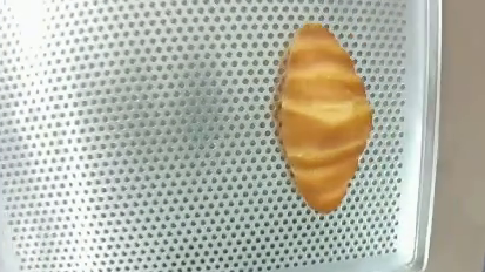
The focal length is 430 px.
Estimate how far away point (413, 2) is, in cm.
33.2
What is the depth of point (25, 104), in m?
0.28
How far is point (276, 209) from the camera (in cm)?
35.4
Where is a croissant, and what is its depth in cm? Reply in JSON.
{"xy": [325, 116], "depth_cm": 29.0}
